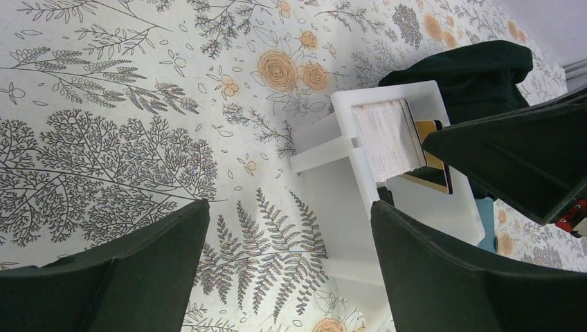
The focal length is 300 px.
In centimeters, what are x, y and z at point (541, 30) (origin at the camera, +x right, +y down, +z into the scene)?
(53.5, -30.0, 63.9)

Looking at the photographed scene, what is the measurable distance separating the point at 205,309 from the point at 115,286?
14.3cm

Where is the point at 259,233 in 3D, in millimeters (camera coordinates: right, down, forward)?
(-28, 49, 228)

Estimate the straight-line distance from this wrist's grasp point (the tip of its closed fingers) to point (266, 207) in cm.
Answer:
8.9

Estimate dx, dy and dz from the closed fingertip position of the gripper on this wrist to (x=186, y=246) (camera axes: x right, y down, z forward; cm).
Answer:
(-4.2, 1.3, -3.0)

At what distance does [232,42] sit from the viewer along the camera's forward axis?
24.7cm

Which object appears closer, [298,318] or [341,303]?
[298,318]

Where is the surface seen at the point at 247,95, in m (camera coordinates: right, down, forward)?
(-0.039, -0.061, 0.245)

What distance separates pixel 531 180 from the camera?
16.6 cm

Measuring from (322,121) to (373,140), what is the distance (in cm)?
4.1

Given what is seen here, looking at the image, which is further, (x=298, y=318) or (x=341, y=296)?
(x=341, y=296)

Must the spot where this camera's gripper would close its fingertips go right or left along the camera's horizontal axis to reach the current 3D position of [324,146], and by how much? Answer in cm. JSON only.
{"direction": "right", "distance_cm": 2.3}

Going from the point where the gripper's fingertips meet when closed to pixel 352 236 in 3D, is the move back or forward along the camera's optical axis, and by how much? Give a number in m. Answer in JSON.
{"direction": "forward", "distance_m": 0.071}

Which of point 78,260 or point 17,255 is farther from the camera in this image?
point 17,255

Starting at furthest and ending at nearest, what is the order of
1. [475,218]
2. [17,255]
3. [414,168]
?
[475,218] > [414,168] > [17,255]

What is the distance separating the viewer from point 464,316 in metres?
0.070

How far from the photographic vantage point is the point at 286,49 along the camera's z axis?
0.275 m

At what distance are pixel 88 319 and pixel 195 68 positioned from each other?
19.8 cm

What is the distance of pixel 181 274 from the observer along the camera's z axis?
11.4 cm

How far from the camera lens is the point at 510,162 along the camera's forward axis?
171 mm

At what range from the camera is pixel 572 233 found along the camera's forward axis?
15.5 centimetres

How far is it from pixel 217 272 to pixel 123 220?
7.0 centimetres

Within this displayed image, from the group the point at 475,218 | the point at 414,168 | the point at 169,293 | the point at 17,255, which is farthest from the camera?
the point at 475,218

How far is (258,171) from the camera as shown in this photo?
0.237m

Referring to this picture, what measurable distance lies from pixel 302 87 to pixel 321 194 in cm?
10.2

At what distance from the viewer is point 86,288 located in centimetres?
6.2

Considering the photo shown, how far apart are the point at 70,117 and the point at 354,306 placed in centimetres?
25.6
